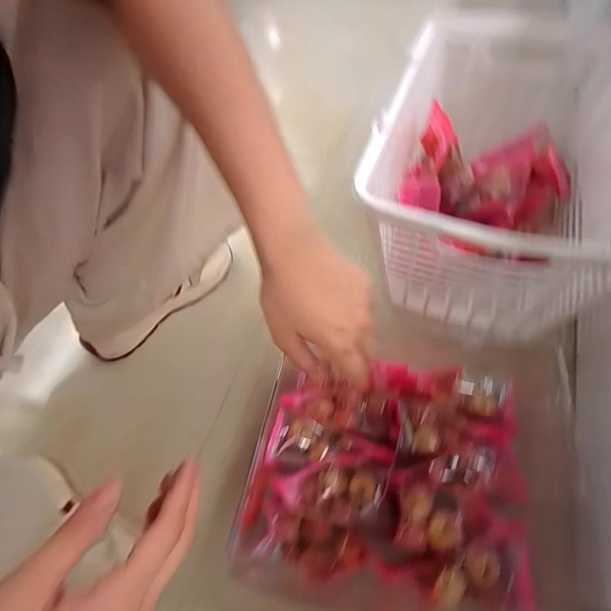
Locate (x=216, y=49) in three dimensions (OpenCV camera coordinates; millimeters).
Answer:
(-47, -138, 202)

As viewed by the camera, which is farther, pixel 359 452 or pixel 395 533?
pixel 359 452

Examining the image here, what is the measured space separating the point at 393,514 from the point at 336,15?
1388 millimetres

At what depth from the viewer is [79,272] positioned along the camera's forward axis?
46.2 centimetres

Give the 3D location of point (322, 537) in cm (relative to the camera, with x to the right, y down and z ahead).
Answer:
(1.8, 23.0, 34.9)

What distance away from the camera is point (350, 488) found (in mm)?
366

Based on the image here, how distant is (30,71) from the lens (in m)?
0.279

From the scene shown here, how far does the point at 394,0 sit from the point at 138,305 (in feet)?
3.715

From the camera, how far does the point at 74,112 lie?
0.995 ft

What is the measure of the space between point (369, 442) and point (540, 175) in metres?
0.479

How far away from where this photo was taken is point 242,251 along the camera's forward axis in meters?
0.814

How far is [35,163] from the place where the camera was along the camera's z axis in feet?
1.085

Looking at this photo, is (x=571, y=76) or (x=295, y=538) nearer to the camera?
(x=295, y=538)

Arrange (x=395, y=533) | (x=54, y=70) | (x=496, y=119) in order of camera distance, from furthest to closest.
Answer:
(x=496, y=119), (x=395, y=533), (x=54, y=70)

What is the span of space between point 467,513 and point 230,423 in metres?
0.319

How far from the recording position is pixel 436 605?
31.0 centimetres

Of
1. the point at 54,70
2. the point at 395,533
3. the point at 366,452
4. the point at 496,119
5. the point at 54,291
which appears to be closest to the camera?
the point at 54,70

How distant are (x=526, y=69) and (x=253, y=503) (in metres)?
0.716

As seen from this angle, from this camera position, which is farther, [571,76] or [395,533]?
[571,76]

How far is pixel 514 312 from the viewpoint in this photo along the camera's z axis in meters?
0.472

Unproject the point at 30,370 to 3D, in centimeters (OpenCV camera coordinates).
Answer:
(-44.3, 10.8, 62.0)

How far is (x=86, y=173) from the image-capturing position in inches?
13.55

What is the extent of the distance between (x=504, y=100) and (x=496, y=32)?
0.337 feet
